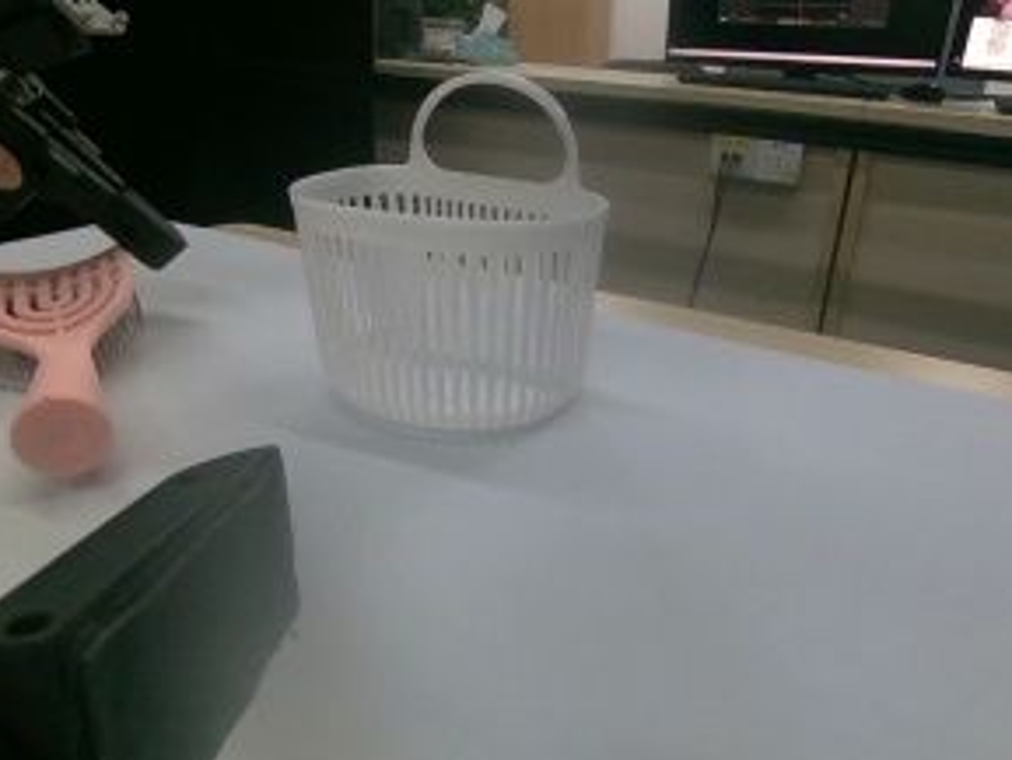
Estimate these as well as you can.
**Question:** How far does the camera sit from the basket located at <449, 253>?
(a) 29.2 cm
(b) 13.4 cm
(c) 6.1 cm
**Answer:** (a) 29.2 cm

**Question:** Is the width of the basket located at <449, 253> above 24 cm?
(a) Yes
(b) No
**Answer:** (b) No

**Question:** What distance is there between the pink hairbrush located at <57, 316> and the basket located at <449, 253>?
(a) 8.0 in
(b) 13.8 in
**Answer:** (a) 8.0 in

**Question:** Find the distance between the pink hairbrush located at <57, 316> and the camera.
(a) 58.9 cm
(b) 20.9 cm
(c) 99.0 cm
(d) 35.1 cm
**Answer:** (d) 35.1 cm

